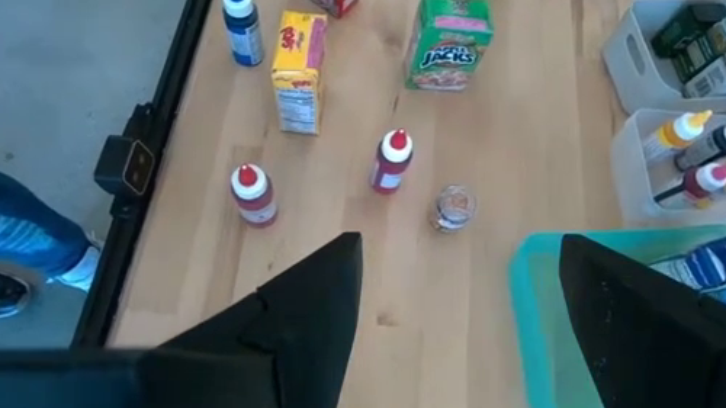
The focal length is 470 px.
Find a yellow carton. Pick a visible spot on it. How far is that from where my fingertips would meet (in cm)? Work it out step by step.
Where the fingertips would meet: pixel (467, 254), depth ~ 10.9 cm
Yellow carton: pixel (299, 45), depth ~ 42.1 cm
Forward = object depth - fingertip depth = 42.1 - 10.9 = 31.2 cm
Right of the fingertips ~ -11.9 cm
Down from the fingertips ~ -13.3 cm
Straight-line distance = sqrt(forward**2 + right**2 + down**2) = sqrt(31.2**2 + (-11.9)**2 + (-13.3)**2) = 35.9 cm
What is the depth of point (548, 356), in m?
0.487
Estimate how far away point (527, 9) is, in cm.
66.2
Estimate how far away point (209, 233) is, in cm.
46.8
